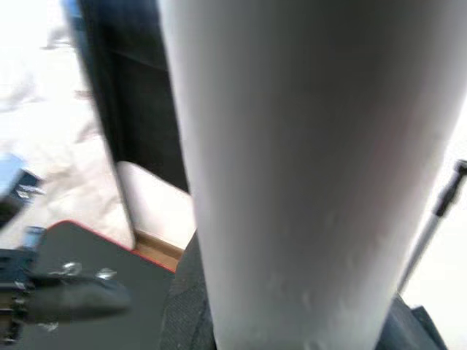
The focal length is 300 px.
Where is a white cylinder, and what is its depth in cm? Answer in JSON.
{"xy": [292, 168], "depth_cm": 6.6}
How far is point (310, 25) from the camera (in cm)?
5.4
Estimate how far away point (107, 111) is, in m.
0.925
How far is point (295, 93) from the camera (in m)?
0.060
